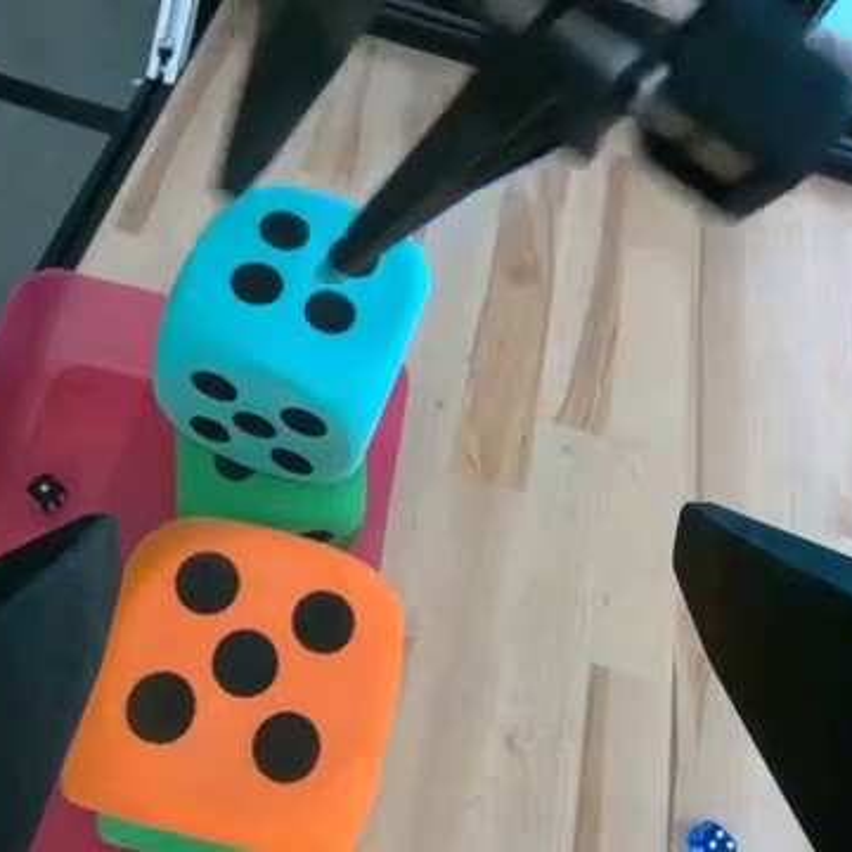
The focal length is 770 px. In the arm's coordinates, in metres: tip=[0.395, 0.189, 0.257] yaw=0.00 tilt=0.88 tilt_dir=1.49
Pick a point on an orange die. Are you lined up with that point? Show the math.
Orange die: at (240, 711)
Spot straight below the gripper: (344, 691)
Gap right in the image ≈ -0.026 m
Gap up in the image ≈ -0.006 m
Image right, in the arm's axes = (cos(yaw), sin(yaw)) = (cos(0.00), sin(0.00)) = (1.000, 0.000)
Image up, in the arm's axes = (-sin(yaw), cos(yaw)) = (0.000, 1.000)
Move = gap right × image right + gap up × image up = -0.026 × (1.000, 0.000) + (-0.006) × (0.000, 1.000) = (-0.026, -0.006) m
New position = tip + move = (0.395, 0.189) + (-0.026, -0.006) = (0.369, 0.183) m
Distance to move = √((-0.026)² + (-0.006)²) = 0.027 m
Lined up (within 0.02 m)? 0.027 ≥ 0.02, so no
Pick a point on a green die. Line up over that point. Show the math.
Green die: at (230, 493)
Spot straight below the gripper: (344, 691)
Gap right in the image ≈ -0.038 m
Gap up in the image ≈ 0.088 m
Image right, in the arm's axes = (cos(yaw), sin(yaw)) = (cos(0.00), sin(0.00)) = (1.000, 0.000)
Image up, in the arm's axes = (-sin(yaw), cos(yaw)) = (0.000, 1.000)
Move = gap right × image right + gap up × image up = -0.038 × (1.000, 0.000) + 0.088 × (0.000, 1.000) = (-0.038, 0.088) m
New position = tip + move = (0.395, 0.189) + (-0.038, 0.088) = (0.357, 0.277) m
Distance to move = √((-0.038)² + 0.088²) = 0.096 m
Lined up already (within 0.02 m)? 0.096 ≥ 0.02, so no
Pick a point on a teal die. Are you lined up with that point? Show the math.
Teal die: at (287, 332)
Spot straight below the gripper: (344, 691)
Gap right in the image ≈ -0.019 m
Gap up in the image ≈ 0.108 m
Image right, in the arm's axes = (cos(yaw), sin(yaw)) = (cos(0.00), sin(0.00)) = (1.000, 0.000)
Image up, in the arm's axes = (-sin(yaw), cos(yaw)) = (0.000, 1.000)
Move = gap right × image right + gap up × image up = -0.019 × (1.000, 0.000) + 0.108 × (0.000, 1.000) = (-0.019, 0.108) m
New position = tip + move = (0.395, 0.189) + (-0.019, 0.108) = (0.376, 0.297) m
Distance to move = √((-0.019)² + 0.108²) = 0.110 m
Lined up (within 0.02 m)? 0.110 ≥ 0.02, so no
